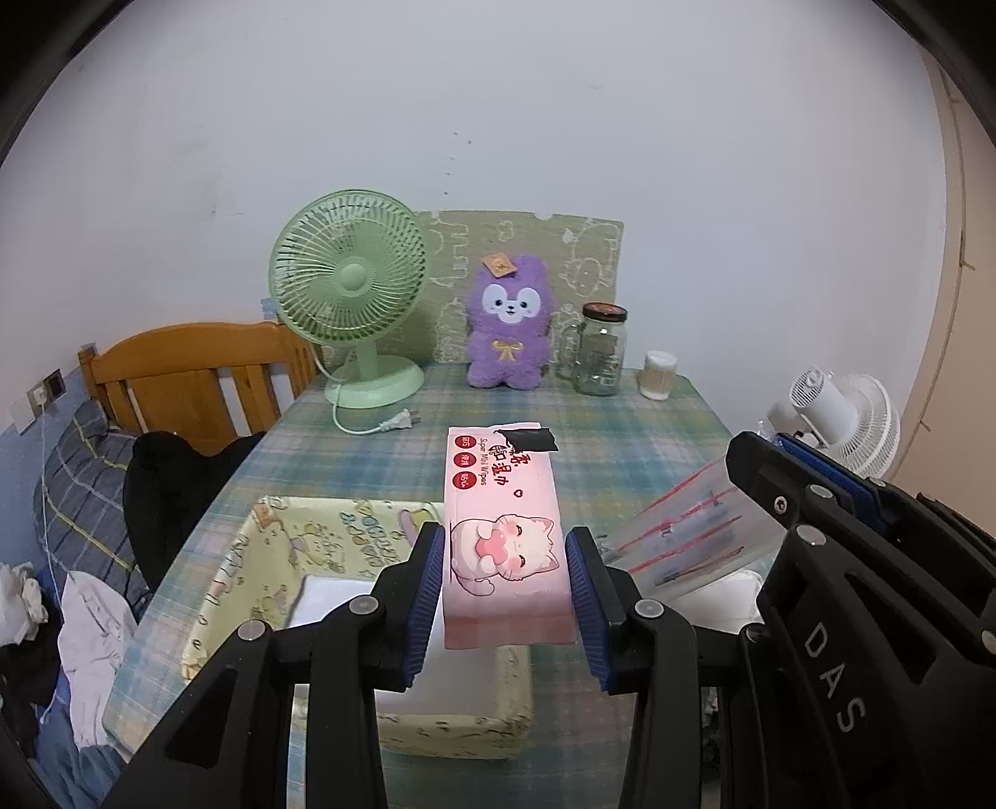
width (the purple plush bear): 0.125 m
farther target (the wooden headboard, the purple plush bear): the wooden headboard
the purple plush bear at pixel column 510, row 310 / the wooden headboard at pixel column 192, row 414 distance: 0.828 m
